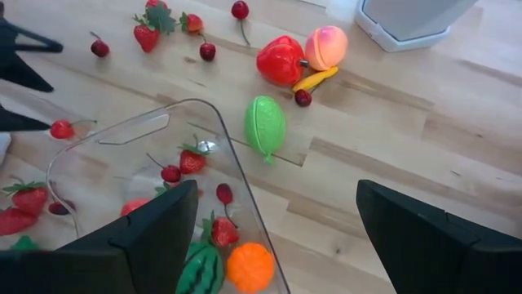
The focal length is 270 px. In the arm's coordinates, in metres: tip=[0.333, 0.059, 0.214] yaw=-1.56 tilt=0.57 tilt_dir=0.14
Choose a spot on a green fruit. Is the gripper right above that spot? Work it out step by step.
Green fruit: pixel (265, 121)
Spot straight below the gripper: (284, 196)
Gap right in the picture ≈ -0.020 m
Gap up in the picture ≈ 0.084 m
Picture right, in the arm's axes = (cos(yaw), sin(yaw)) = (cos(-1.56), sin(-1.56)) = (0.011, -1.000)
Picture up, in the arm's axes = (-sin(yaw), cos(yaw)) = (1.000, 0.011)
Move = gap right × picture right + gap up × picture up = -0.020 × (0.011, -1.000) + 0.084 × (1.000, 0.011) = (0.084, 0.021) m
Goal = tip + move = (0.333, 0.059) + (0.084, 0.021) = (0.417, 0.080) m
Length of the move = √(0.084² + 0.021²) = 0.087 m
Lined up (within 0.02 m)? 0.087 ≥ 0.02, so no
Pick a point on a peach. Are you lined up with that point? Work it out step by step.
Peach: pixel (327, 41)
Spot straight below the gripper: (284, 196)
Gap right in the picture ≈ 0.057 m
Gap up in the picture ≈ 0.188 m
Picture right, in the arm's axes = (cos(yaw), sin(yaw)) = (cos(-1.56), sin(-1.56)) = (0.011, -1.000)
Picture up, in the arm's axes = (-sin(yaw), cos(yaw)) = (1.000, 0.011)
Move = gap right × picture right + gap up × picture up = 0.057 × (0.011, -1.000) + 0.188 × (1.000, 0.011) = (0.189, -0.055) m
Goal = tip + move = (0.333, 0.059) + (0.189, -0.055) = (0.522, 0.004) m
Length of the move = √(0.189² + (-0.055)²) = 0.197 m
Lined up (within 0.02 m)? 0.197 ≥ 0.02, so no
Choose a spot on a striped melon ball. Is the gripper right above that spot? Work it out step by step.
Striped melon ball: pixel (201, 278)
Spot straight below the gripper: (284, 196)
Gap right in the picture ≈ -0.081 m
Gap up in the picture ≈ -0.079 m
Picture right, in the arm's axes = (cos(yaw), sin(yaw)) = (cos(-1.56), sin(-1.56)) = (0.011, -1.000)
Picture up, in the arm's axes = (-sin(yaw), cos(yaw)) = (1.000, 0.011)
Move = gap right × picture right + gap up × picture up = -0.081 × (0.011, -1.000) + (-0.079) × (1.000, 0.011) = (-0.080, 0.080) m
Goal = tip + move = (0.333, 0.059) + (-0.080, 0.080) = (0.253, 0.139) m
Length of the move = √((-0.080)² + 0.080²) = 0.113 m
Lined up (within 0.02 m)? 0.113 ≥ 0.02, so no
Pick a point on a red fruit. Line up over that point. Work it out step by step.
Red fruit: pixel (17, 220)
Spot straight below the gripper: (284, 196)
Gap right in the picture ≈ -0.325 m
Gap up in the picture ≈ -0.029 m
Picture right, in the arm's axes = (cos(yaw), sin(yaw)) = (cos(-1.56), sin(-1.56)) = (0.011, -1.000)
Picture up, in the arm's axes = (-sin(yaw), cos(yaw)) = (1.000, 0.011)
Move = gap right × picture right + gap up × picture up = -0.325 × (0.011, -1.000) + (-0.029) × (1.000, 0.011) = (-0.033, 0.325) m
Goal = tip + move = (0.333, 0.059) + (-0.033, 0.325) = (0.300, 0.384) m
Length of the move = √((-0.033)² + 0.325²) = 0.327 m
Already lined up (within 0.02 m)? 0.327 ≥ 0.02, so no
